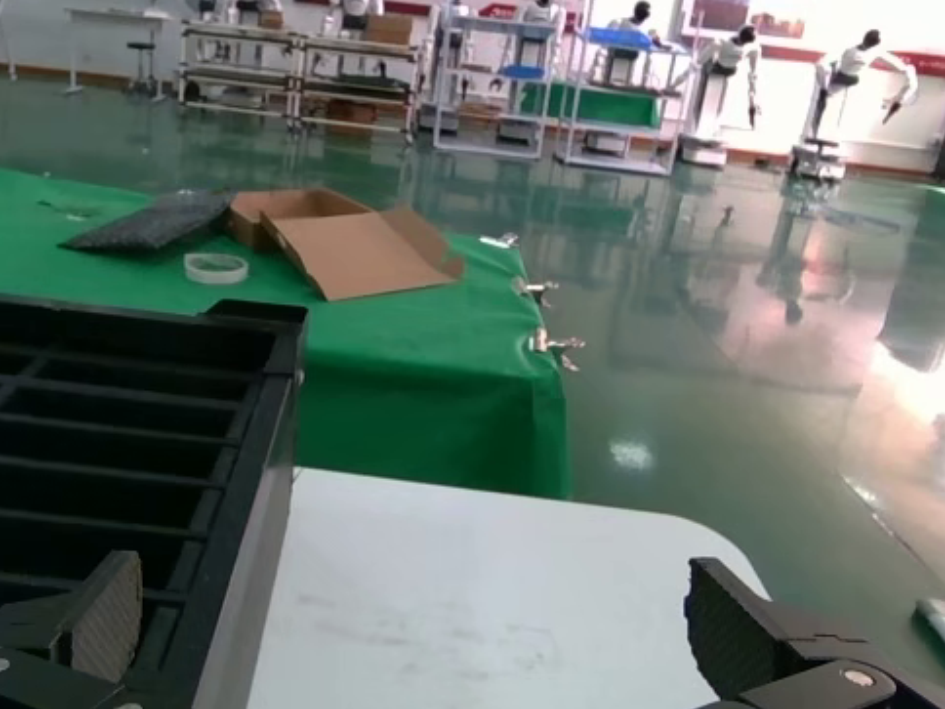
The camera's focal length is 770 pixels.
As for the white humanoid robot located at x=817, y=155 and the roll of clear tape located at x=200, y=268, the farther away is the white humanoid robot.
